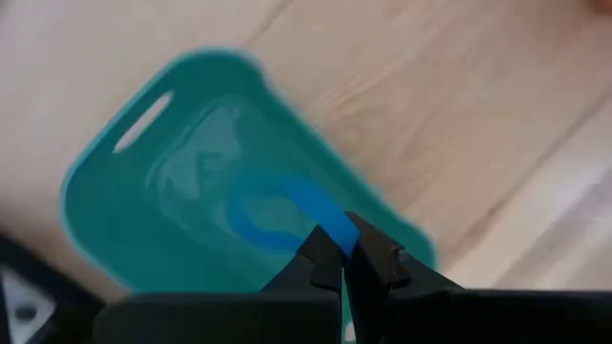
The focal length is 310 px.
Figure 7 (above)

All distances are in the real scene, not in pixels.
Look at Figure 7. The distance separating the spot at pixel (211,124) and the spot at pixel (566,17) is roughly 23 cm.
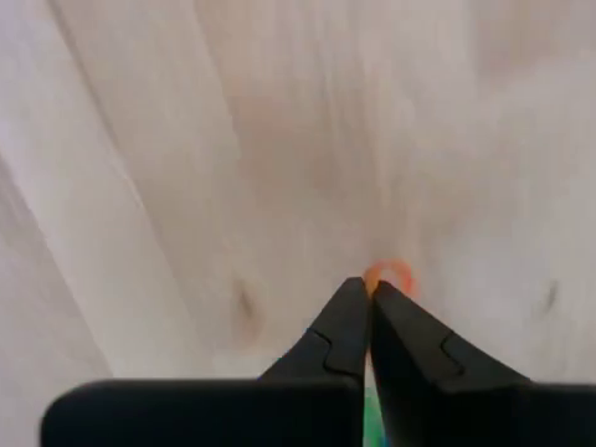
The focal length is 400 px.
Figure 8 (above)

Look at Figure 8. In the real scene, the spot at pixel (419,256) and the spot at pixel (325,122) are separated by 6 cm, point to point.
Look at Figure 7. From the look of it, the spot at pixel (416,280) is 6 cm from the camera.
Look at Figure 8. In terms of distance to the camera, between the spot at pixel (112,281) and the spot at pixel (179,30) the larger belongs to the spot at pixel (112,281).
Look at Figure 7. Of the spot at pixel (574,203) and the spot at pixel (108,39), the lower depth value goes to the spot at pixel (108,39).
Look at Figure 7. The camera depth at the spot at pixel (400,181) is 20 cm.
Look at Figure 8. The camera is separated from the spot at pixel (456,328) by 17 cm.
